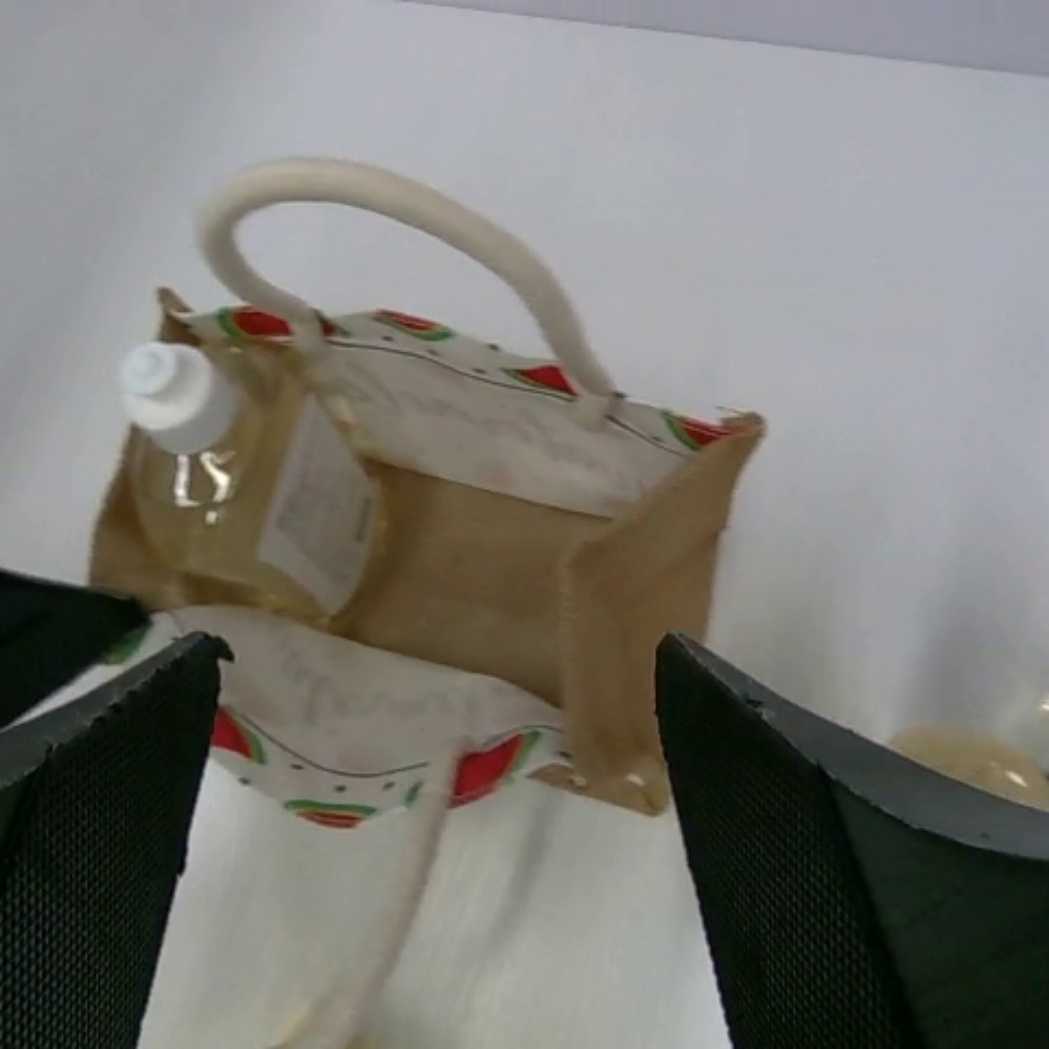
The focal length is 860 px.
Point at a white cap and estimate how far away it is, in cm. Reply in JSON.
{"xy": [180, 398], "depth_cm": 26.7}
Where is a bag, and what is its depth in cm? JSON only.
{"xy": [558, 508], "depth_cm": 40.5}
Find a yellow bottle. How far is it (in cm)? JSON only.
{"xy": [258, 501], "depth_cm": 29.3}
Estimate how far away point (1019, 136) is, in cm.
45.0
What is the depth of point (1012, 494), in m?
0.387
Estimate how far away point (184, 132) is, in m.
0.559
